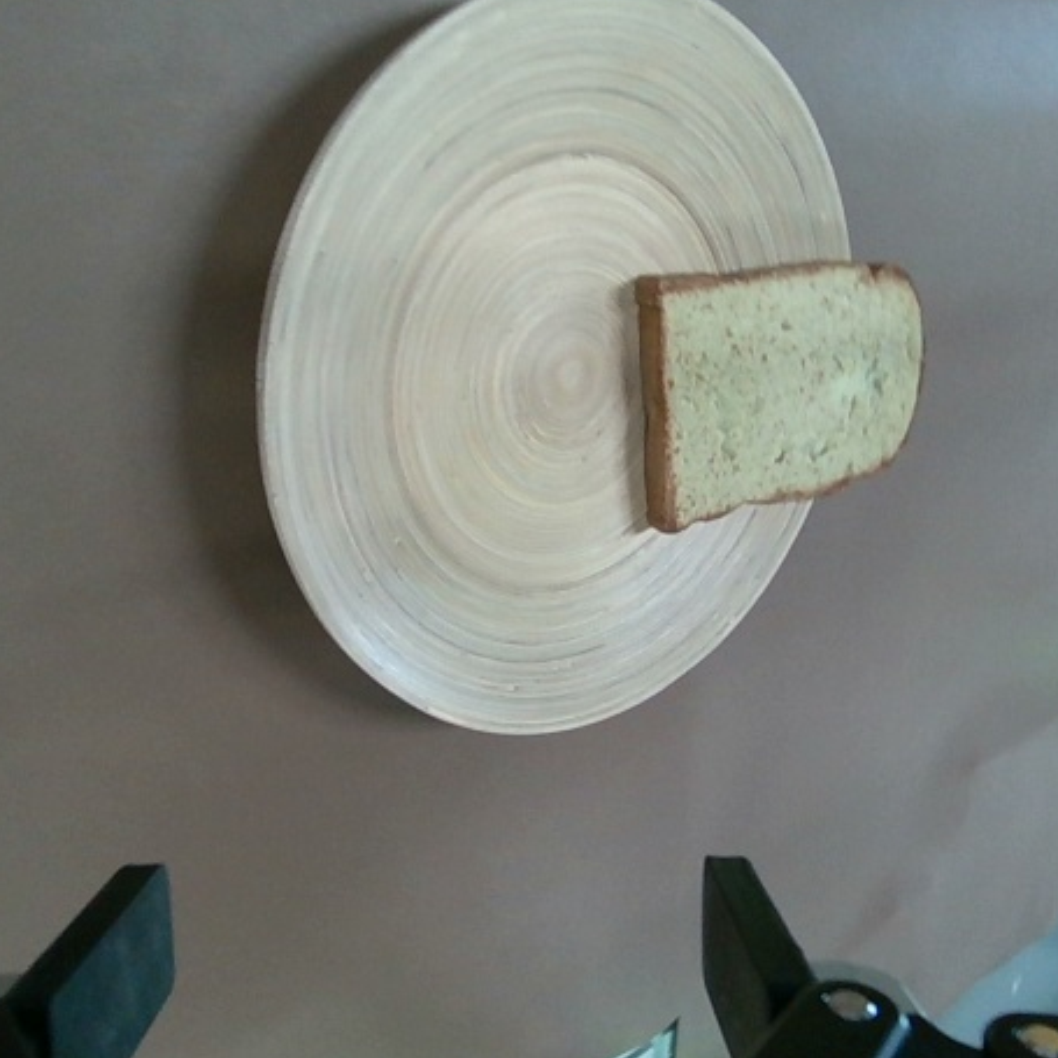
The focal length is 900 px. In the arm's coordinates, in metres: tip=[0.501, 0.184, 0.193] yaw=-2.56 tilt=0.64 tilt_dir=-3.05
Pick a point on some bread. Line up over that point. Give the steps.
Bread: pixel (777, 370)
Where the gripper would land: (159, 548)
Error right in the picture ≈ 0.271 m
Error up in the picture ≈ 0.037 m
Picture right, in the arm's axes = (cos(yaw), sin(yaw)) = (cos(-2.56), sin(-2.56)) = (-0.836, -0.549)
Picture up, in the arm's axes = (-sin(yaw), cos(yaw)) = (0.549, -0.836)
Move = error right × picture right + error up × picture up = 0.271 × (-0.836, -0.549) + 0.037 × (0.549, -0.836) = (-0.206, -0.180) m
Goal = tip + move = (0.501, 0.184) + (-0.206, -0.180) = (0.295, 0.004) m
Distance to move = √((-0.206)² + (-0.180)²) = 0.274 m
Lined up to begin with (within 0.02 m)? 0.274 ≥ 0.02, so no
